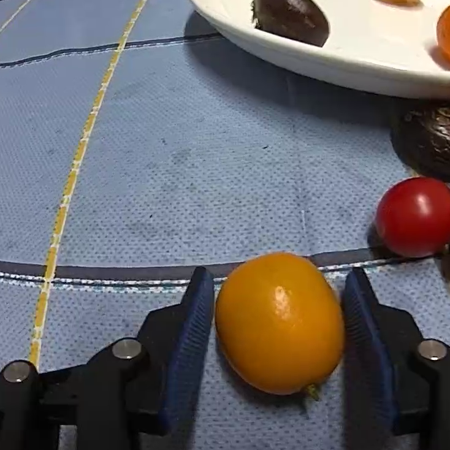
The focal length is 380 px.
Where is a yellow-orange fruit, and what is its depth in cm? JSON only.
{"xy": [280, 324], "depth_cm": 9.2}
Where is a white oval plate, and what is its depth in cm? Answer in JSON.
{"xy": [406, 76], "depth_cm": 14.2}
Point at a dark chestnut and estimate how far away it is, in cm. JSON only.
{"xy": [290, 13], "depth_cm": 16.5}
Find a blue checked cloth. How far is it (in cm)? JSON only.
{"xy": [38, 149], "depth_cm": 17.1}
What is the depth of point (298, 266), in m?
0.103
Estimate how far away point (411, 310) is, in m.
0.122
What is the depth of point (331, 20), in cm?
23.3
